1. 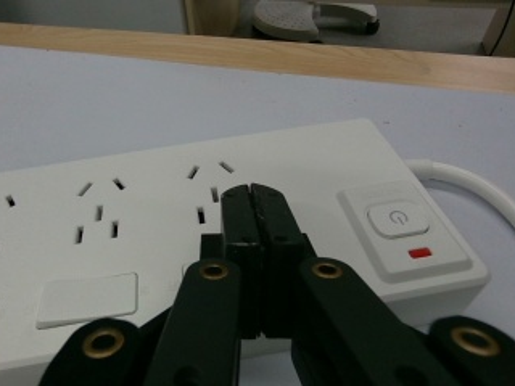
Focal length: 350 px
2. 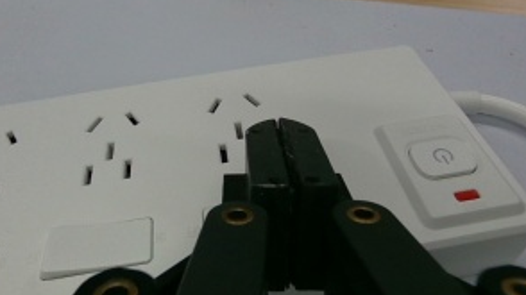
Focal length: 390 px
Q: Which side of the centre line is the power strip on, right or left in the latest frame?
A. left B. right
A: A. left
